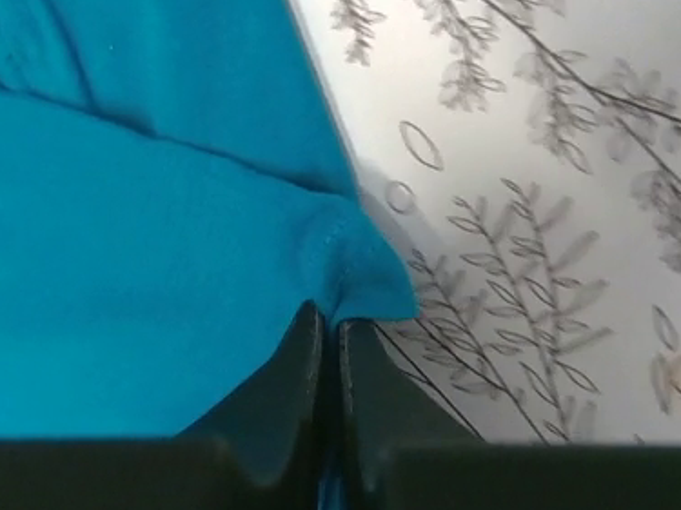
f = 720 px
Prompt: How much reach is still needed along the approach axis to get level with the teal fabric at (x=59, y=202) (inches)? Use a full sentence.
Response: For the fingertips to be even with the teal fabric at (x=59, y=202), the arm must advance 1.5in.

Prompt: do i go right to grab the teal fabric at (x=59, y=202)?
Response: No

